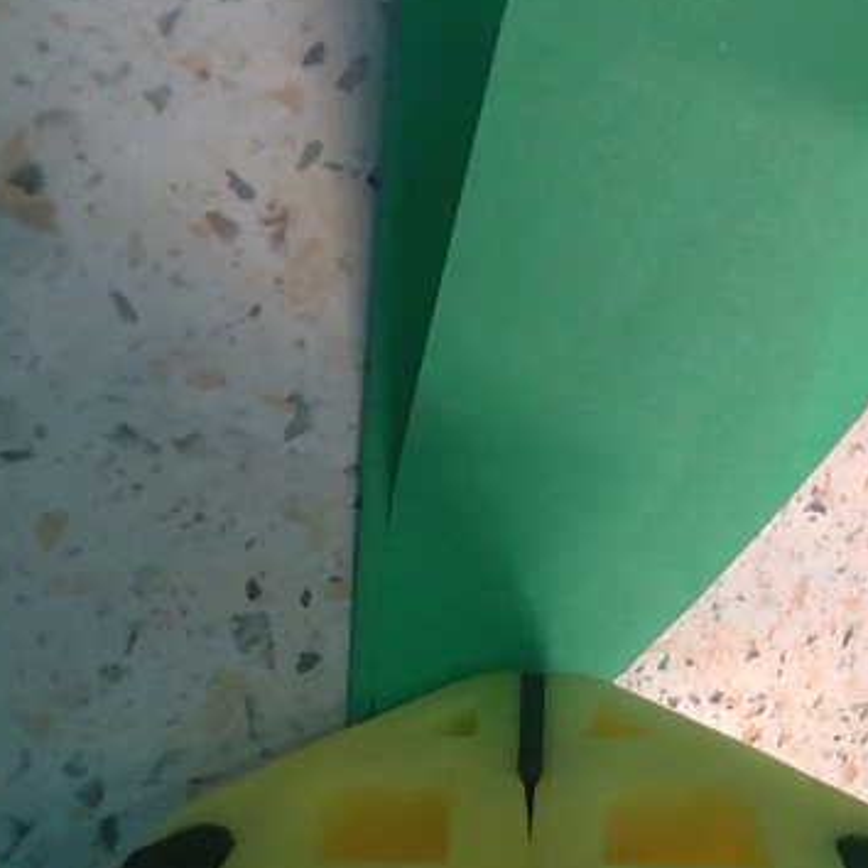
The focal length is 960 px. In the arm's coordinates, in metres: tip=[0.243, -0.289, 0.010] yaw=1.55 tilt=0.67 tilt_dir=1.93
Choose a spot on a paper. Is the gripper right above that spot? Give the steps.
Paper: at (719, 280)
Going straight down, the gripper lands at: (516, 711)
Gap right in the picture ~ 0.014 m
Gap up in the picture ~ 0.043 m
Picture right, in the arm's axes = (cos(yaw), sin(yaw)) = (cos(1.55), sin(1.55)) = (0.021, 1.000)
Picture up, in the arm's axes = (-sin(yaw), cos(yaw)) = (-1.000, 0.021)
Move = gap right * picture right + gap up * picture up = 0.014 * (0.021, 1.000) + 0.043 * (-1.000, 0.021) = (-0.043, 0.015) m
New position = tip + move = (0.243, -0.289) + (-0.043, 0.015) = (0.200, -0.274) m
Distance to move = sqrt((-0.043)**2 + 0.015**2) = 0.046 m
Lined up (within 0.02 m)? 0.046 >= 0.02, so no
